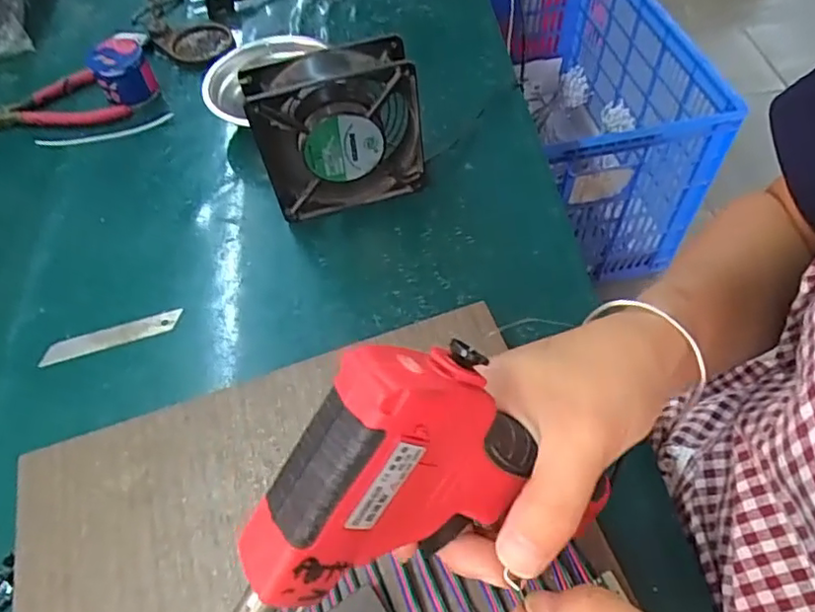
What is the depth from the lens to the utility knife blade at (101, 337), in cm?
44.2
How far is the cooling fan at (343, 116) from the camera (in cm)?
46.5
